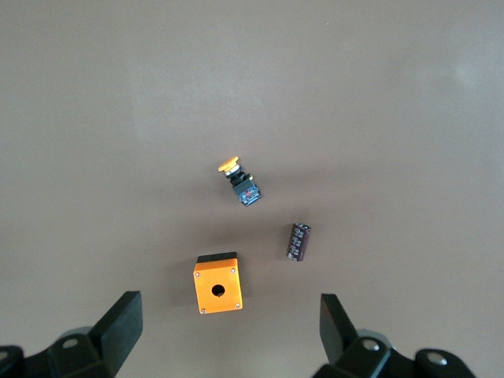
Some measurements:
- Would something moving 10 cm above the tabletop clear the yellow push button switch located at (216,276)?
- Yes
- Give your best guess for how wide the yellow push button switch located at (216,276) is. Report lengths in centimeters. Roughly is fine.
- 7 cm
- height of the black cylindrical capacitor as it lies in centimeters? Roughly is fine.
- 3 cm
